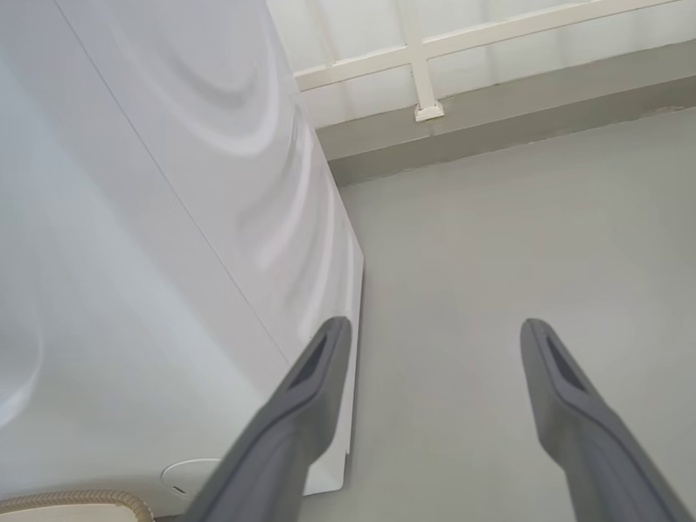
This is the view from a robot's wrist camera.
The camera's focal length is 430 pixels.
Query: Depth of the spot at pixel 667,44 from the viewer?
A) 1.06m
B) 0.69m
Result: A
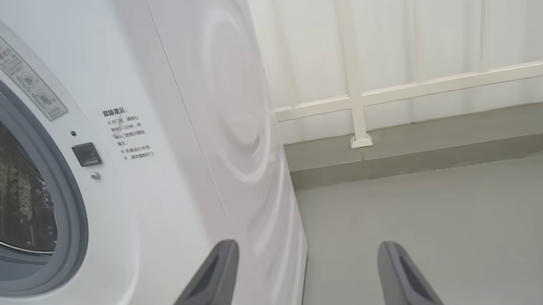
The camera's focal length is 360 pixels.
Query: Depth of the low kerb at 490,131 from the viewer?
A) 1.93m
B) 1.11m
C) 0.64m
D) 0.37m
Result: B
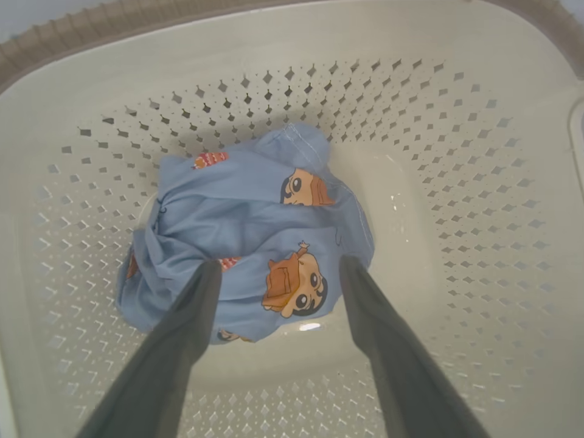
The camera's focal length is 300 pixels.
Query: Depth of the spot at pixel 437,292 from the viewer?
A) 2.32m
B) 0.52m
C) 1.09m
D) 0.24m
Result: D
